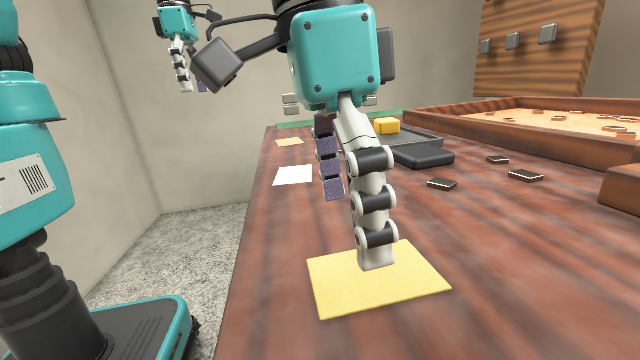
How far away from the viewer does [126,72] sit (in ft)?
6.232

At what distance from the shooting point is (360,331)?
0.636 ft

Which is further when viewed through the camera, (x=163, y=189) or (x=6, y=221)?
(x=163, y=189)

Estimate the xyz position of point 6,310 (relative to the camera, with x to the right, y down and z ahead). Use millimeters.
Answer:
(-759, 316, 609)

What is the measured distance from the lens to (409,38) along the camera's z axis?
2161 mm

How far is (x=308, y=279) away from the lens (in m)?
0.252

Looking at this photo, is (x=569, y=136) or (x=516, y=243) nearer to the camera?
(x=516, y=243)

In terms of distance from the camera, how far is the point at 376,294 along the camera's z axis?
0.222 meters

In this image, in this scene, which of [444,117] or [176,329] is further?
[176,329]

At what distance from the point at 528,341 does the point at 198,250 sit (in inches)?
72.66

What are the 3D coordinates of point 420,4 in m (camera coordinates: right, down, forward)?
(0.835, -1.459, 2.088)

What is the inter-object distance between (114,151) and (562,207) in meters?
2.324

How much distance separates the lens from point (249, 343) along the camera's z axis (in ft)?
0.634

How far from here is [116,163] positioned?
179.7 cm

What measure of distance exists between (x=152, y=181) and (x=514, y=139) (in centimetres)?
250.3

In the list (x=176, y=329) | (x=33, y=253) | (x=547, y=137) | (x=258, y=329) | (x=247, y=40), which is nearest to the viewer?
(x=258, y=329)

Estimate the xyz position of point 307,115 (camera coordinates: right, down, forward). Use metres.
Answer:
(-0.111, -0.573, 2.230)

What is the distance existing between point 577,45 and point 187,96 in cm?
242.5

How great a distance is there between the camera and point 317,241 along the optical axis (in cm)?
31.2

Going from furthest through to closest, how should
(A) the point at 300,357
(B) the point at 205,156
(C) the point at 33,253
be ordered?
(B) the point at 205,156, (C) the point at 33,253, (A) the point at 300,357

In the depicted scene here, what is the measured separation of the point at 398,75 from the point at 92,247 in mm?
2556

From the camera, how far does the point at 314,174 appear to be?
0.552 metres

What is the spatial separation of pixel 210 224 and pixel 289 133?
132.8 centimetres
